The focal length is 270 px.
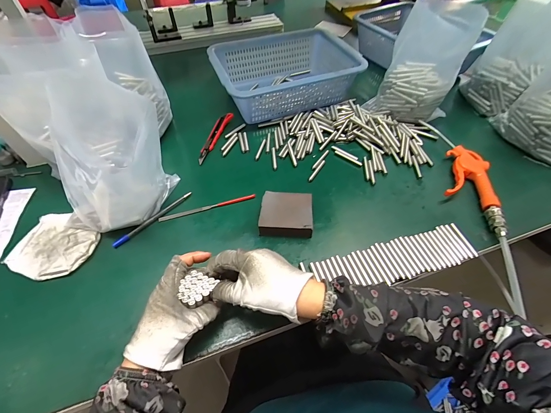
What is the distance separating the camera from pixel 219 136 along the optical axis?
0.57m

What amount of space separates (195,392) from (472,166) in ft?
3.25

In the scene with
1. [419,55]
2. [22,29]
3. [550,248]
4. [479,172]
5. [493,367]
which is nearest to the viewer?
[493,367]

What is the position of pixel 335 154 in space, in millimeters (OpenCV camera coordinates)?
(119, -102, 538)

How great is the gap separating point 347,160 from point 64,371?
1.713 feet

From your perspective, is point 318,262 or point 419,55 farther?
point 419,55

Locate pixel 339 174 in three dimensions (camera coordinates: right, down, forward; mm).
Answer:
(118, -60, 504)

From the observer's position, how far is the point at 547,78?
518 millimetres

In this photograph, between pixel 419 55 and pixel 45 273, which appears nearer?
pixel 45 273

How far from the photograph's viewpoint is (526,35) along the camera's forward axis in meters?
0.56

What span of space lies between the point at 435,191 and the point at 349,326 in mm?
344

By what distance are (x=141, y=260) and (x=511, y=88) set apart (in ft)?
2.53

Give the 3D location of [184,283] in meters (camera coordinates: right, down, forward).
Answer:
(-0.106, 0.090, 0.316)

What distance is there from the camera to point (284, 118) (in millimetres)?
601

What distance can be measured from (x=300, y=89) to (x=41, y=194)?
22.05 inches

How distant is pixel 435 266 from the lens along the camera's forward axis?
1.256ft

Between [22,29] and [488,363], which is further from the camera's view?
[22,29]

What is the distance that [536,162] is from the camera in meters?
0.53

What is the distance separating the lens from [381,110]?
1.978 ft

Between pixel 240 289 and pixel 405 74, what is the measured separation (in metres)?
0.53

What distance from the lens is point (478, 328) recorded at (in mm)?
244

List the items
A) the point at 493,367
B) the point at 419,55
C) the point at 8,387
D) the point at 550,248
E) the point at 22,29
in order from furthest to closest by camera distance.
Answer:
the point at 550,248 > the point at 22,29 > the point at 419,55 > the point at 8,387 > the point at 493,367

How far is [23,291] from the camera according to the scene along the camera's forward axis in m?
0.37
